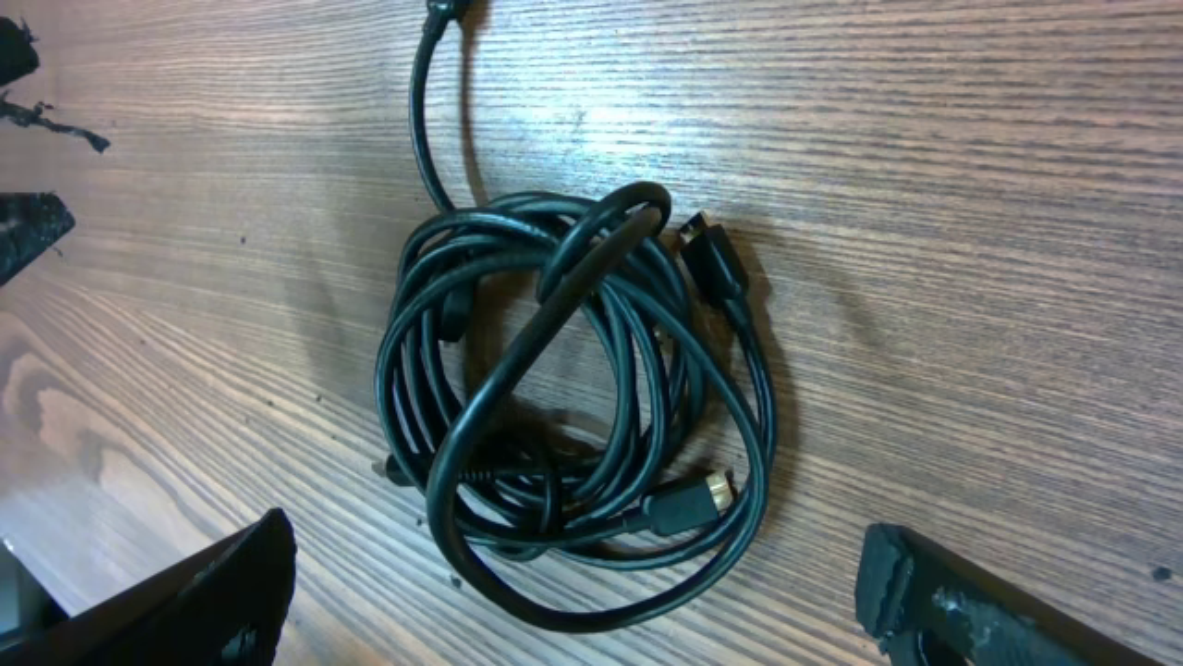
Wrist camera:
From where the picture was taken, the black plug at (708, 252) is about 6.7 inches away.
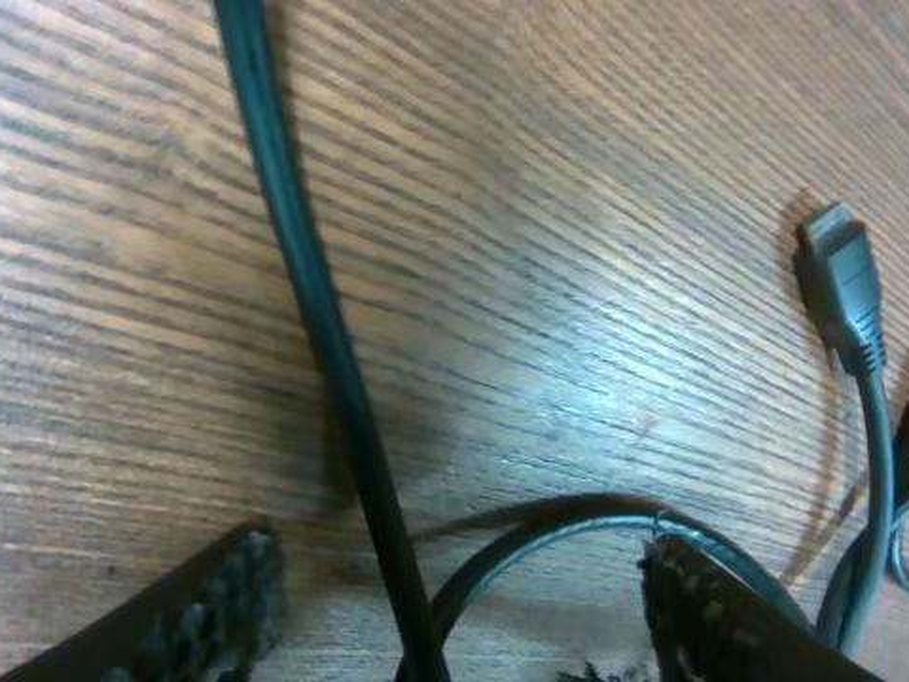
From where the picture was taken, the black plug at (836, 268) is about 5.4 inches away.
